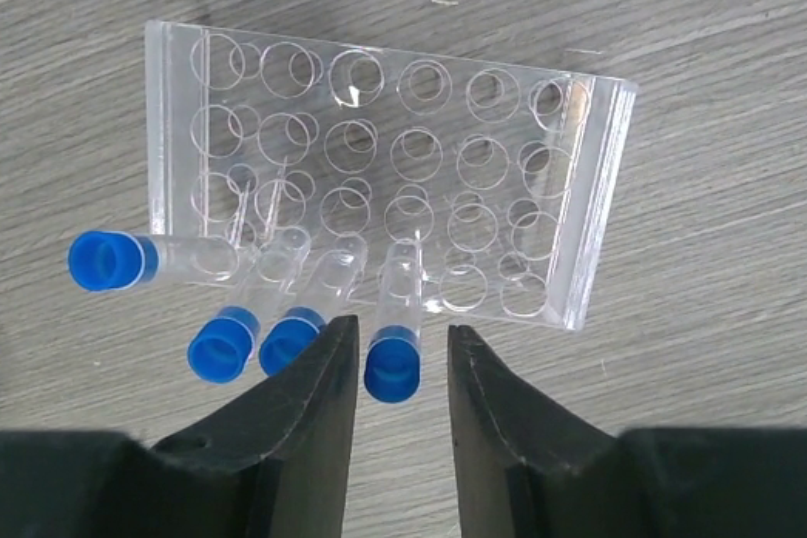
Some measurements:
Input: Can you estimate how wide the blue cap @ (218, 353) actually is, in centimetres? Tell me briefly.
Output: The span of the blue cap @ (218, 353) from edge to edge is 1.2 centimetres.
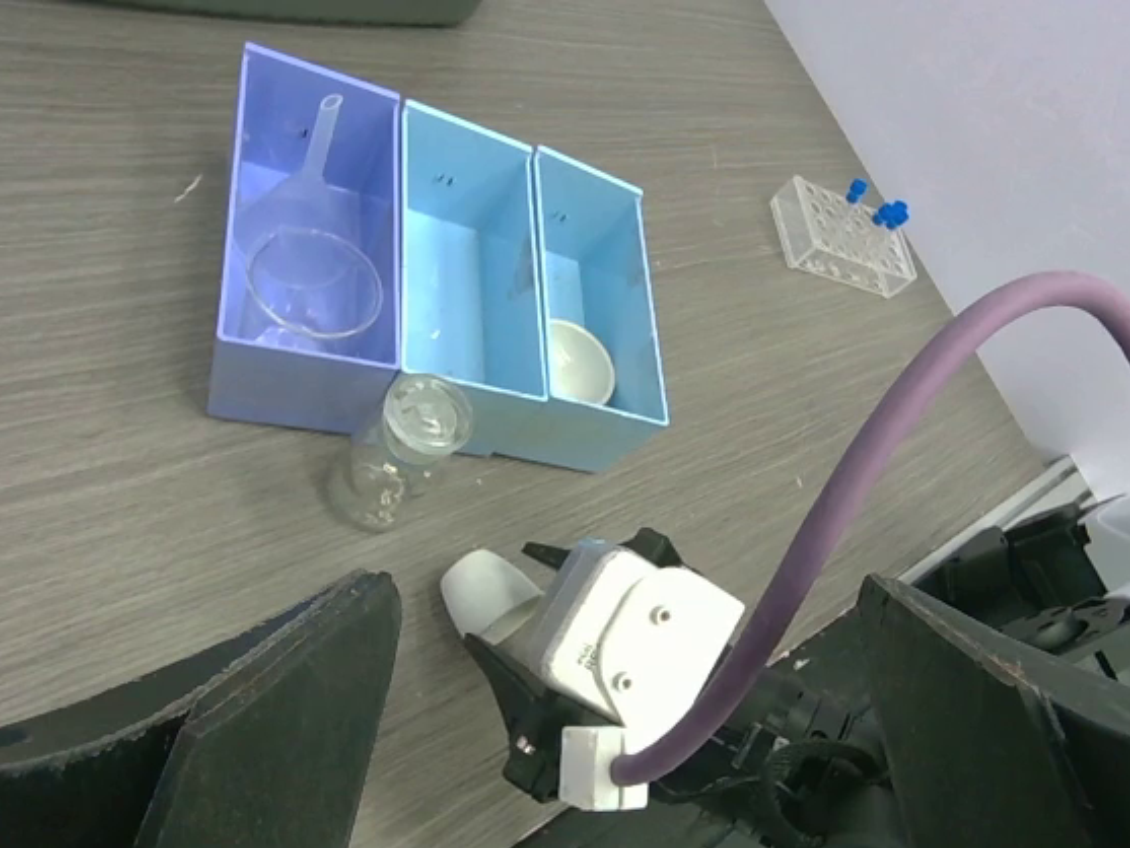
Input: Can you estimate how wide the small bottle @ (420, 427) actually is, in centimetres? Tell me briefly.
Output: The span of the small bottle @ (420, 427) from edge to edge is 3.4 centimetres.
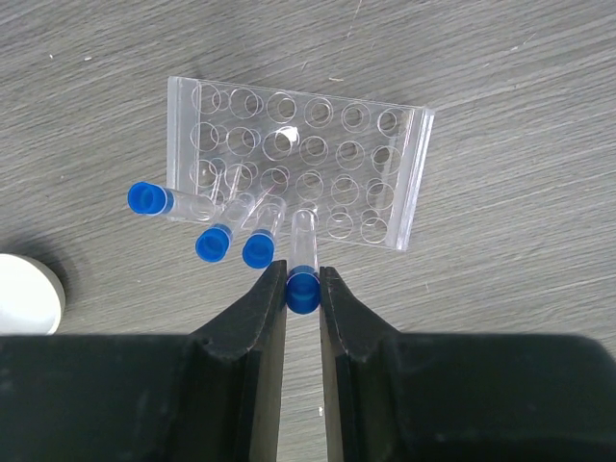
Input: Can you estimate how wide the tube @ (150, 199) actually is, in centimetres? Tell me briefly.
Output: The span of the tube @ (150, 199) from edge to edge is 1.2 centimetres.
